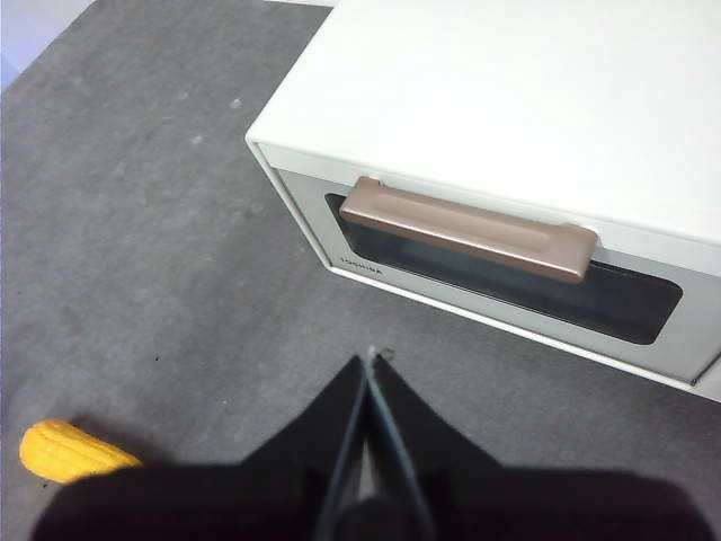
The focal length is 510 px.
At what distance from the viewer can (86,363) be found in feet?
1.64

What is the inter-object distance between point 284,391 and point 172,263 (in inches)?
7.92

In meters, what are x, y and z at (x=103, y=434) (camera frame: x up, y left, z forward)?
(-0.148, 0.239, 0.457)

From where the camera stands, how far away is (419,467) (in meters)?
0.08

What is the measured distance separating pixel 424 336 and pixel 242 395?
16.7cm

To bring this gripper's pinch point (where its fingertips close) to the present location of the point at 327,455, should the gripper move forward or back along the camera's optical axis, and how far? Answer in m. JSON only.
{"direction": "back", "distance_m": 0.052}

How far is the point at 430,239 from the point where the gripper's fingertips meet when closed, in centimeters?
14.4

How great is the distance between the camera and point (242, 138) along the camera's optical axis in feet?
2.00

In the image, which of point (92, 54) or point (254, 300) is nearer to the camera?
point (254, 300)

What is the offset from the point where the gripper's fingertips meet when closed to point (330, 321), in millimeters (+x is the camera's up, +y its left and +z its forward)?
(-23, 35, 330)

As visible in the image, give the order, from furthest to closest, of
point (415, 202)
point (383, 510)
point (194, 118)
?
1. point (194, 118)
2. point (415, 202)
3. point (383, 510)

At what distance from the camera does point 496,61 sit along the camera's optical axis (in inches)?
11.57

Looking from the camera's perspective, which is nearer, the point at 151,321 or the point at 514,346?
the point at 514,346

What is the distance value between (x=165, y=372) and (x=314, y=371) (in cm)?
14.6

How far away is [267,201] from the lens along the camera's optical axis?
553 mm

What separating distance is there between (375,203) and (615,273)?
0.13m

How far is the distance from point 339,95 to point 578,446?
0.970 feet

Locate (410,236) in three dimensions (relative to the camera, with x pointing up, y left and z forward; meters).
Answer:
(0.018, -0.022, 0.273)

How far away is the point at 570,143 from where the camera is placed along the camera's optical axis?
253mm

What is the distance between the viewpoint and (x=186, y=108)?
2.160 ft

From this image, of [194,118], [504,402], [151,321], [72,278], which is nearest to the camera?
[504,402]

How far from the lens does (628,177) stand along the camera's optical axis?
0.24 metres

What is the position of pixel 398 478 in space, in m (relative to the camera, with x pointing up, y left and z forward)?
(-0.036, -0.005, 0.089)

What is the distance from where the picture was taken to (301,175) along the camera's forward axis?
1.076 ft

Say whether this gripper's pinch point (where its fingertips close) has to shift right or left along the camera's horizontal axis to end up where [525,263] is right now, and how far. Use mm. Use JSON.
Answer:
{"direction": "right", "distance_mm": 75}

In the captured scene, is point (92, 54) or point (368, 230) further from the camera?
point (92, 54)

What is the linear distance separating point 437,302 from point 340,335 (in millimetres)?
96
